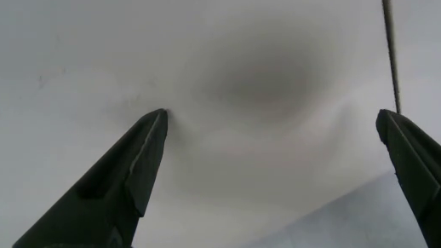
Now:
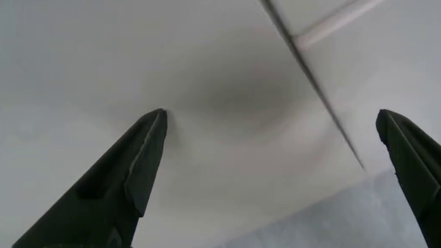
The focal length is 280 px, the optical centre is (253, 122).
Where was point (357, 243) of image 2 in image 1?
[379, 226]
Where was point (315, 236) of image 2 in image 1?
[337, 217]
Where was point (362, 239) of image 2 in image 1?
[385, 223]
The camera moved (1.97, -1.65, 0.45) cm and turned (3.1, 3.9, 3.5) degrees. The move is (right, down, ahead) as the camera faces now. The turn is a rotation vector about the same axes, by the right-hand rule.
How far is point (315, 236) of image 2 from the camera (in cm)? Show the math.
Same point in image 1: (337, 217)
Lens distortion: small
Corrected for the turn = (337, 217) rotated by (-3.1, -3.9, -3.5) degrees = (324, 227)
Parallax in x = 324 - 315 = 9 px, too small to triangulate
Estimated depth ≈ 59.5 cm
